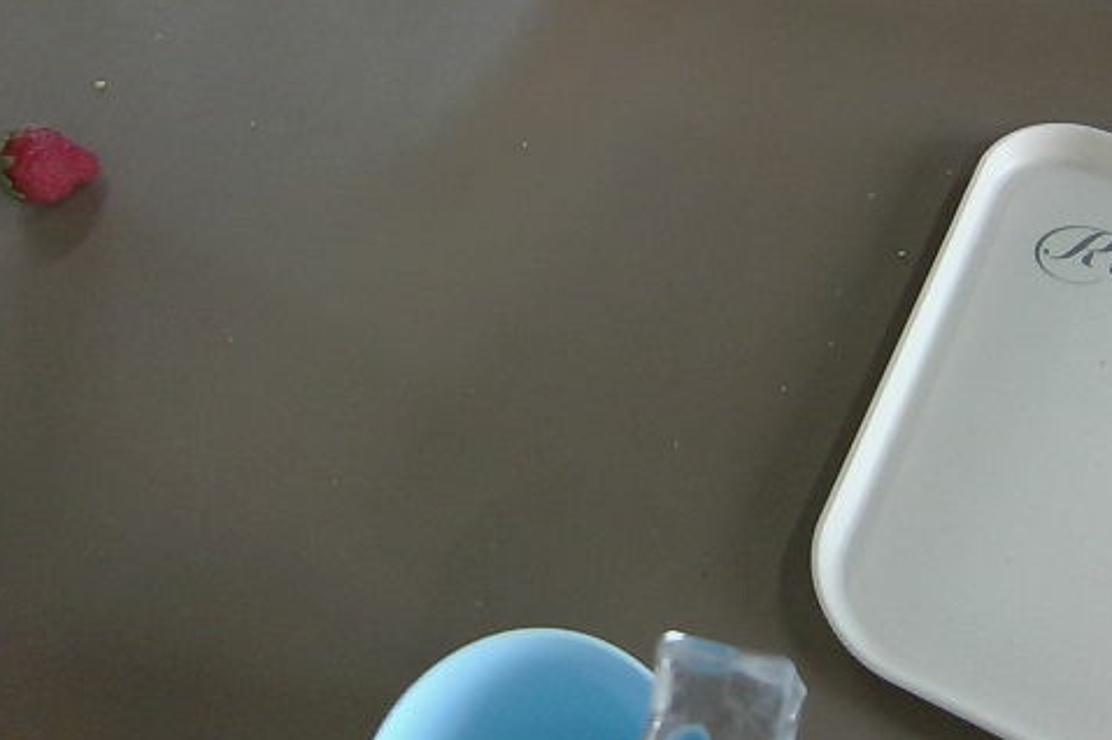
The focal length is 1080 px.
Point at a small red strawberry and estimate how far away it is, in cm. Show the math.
Position in the image: (43, 166)
Opposite edges: (25, 200), (64, 135)
Apparent span = √((64 - 25)² + (200 - 135)²) = 76 px
True span ≈ 3.0 cm
Distance from the camera = focal length × true span / apparent span = 1080 × 3.0 / 76 = 42.6 cm
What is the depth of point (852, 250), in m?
0.398
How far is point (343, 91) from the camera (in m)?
0.467
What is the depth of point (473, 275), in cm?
40.6
